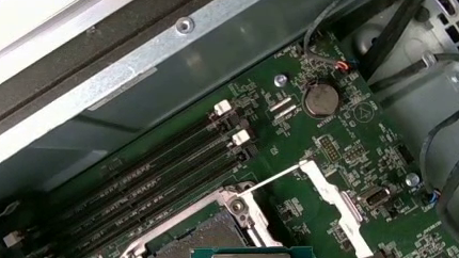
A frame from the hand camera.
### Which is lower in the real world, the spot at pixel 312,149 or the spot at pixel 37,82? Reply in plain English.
The spot at pixel 312,149 is lower.

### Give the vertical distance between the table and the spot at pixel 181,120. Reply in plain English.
Its height is 1.8 centimeters.

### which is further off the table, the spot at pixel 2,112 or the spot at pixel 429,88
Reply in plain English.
It's the spot at pixel 2,112.

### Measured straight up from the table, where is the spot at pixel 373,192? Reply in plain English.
It's 2.8 centimeters up.

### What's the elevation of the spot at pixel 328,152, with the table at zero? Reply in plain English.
Its height is 1.6 centimeters.

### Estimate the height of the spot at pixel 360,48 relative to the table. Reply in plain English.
It's 0.0 centimeters up.

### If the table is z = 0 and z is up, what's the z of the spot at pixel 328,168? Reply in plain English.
Its height is 1.5 centimeters.

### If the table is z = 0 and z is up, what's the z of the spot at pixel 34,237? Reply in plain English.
Its height is 2.0 centimeters.

